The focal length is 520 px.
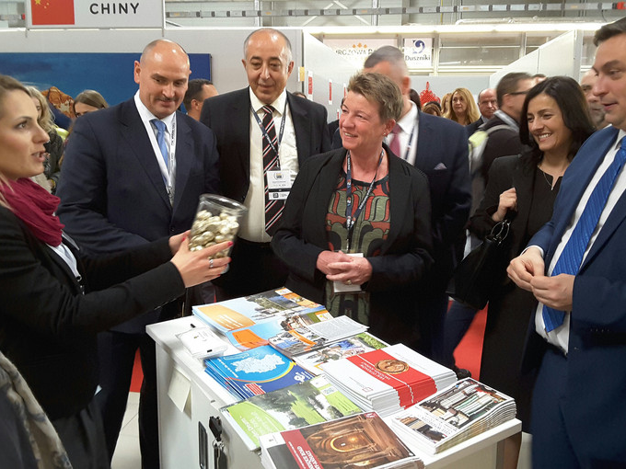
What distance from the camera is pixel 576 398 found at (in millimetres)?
1426

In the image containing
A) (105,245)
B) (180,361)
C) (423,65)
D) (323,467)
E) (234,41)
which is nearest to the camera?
(323,467)

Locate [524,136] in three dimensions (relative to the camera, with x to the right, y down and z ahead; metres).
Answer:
(1.00, -0.46, 2.39)

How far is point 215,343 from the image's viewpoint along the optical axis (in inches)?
68.8

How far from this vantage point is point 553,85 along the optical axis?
2273 mm

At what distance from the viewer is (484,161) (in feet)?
10.8

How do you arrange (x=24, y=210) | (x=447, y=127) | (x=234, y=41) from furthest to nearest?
(x=234, y=41) > (x=447, y=127) > (x=24, y=210)

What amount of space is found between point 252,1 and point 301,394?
58.0 ft

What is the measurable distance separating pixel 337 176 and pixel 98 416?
1274 mm

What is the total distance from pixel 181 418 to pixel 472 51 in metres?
15.1

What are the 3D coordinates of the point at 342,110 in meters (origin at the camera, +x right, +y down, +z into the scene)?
(0.13, -0.54, 2.26)

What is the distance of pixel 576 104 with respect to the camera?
223 cm

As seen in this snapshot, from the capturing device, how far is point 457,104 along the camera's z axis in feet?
17.4

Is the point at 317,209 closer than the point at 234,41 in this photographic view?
Yes

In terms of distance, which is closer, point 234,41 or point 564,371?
point 564,371

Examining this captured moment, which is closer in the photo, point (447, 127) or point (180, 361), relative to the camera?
point (180, 361)

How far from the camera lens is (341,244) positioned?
217cm

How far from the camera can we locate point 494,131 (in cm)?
324

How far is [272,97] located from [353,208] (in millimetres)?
957

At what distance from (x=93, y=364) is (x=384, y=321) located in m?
1.15

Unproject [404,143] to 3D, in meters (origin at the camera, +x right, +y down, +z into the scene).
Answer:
(0.49, -0.48, 2.74)

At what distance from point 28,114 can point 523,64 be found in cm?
729

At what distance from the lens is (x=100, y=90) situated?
6619 mm
